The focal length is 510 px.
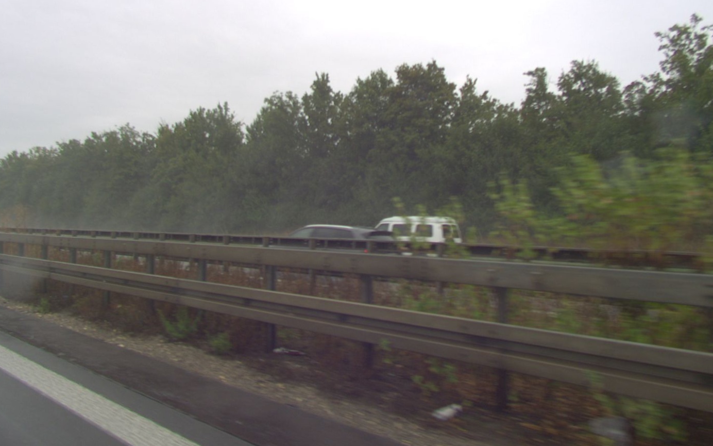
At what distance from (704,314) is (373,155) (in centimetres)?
3367

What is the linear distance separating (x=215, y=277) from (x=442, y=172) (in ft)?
78.2

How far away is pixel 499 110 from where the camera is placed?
36.5 meters

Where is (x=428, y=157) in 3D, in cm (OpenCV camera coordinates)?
(472, -419, 3375)

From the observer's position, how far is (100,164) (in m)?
67.3

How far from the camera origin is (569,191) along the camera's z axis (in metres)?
28.6

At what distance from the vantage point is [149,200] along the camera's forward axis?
53.9m

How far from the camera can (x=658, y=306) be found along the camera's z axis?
3462 mm

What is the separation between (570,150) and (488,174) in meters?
4.79

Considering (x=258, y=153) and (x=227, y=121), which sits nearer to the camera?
(x=258, y=153)

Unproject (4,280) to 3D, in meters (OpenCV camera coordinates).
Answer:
(-8.21, 1.30, 11.68)

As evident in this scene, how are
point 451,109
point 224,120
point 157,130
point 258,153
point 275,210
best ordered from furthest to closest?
point 157,130 > point 224,120 > point 258,153 > point 275,210 > point 451,109

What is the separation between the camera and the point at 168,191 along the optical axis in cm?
5259

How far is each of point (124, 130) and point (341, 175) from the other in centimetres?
4026

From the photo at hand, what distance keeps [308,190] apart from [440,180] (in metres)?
13.7

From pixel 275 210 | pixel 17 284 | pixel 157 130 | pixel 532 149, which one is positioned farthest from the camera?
pixel 157 130

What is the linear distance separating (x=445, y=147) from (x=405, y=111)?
225 inches

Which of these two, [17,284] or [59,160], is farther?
[59,160]

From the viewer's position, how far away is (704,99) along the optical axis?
86.9 ft

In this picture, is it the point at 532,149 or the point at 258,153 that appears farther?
the point at 258,153

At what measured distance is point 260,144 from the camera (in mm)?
48172

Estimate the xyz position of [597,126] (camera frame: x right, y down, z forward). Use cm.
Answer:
(1240, -488, 2697)

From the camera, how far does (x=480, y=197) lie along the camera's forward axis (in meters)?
30.6
